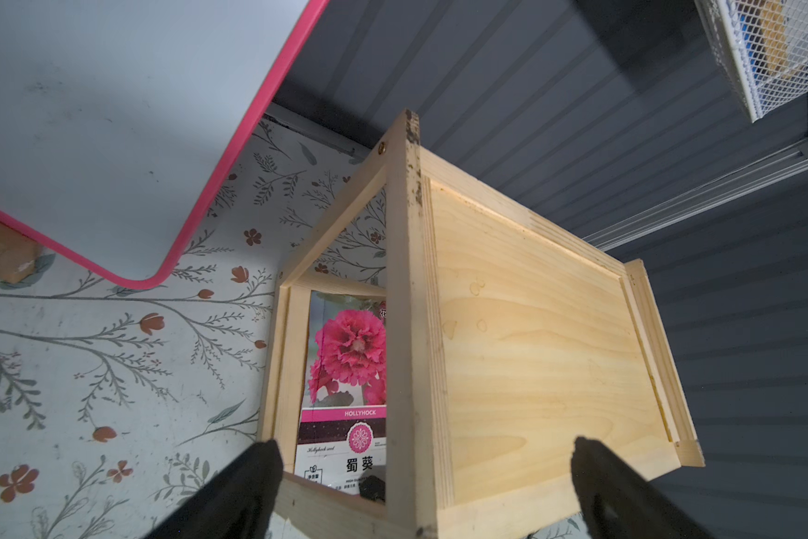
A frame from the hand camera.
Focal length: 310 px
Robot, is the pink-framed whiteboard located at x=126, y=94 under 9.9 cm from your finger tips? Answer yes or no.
No.
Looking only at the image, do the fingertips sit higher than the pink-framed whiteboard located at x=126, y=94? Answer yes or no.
No.
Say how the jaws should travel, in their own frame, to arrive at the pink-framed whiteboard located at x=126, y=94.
14.8 cm to the left, 9.5 cm up, 11.6 cm forward.
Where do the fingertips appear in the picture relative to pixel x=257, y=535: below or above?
Above.
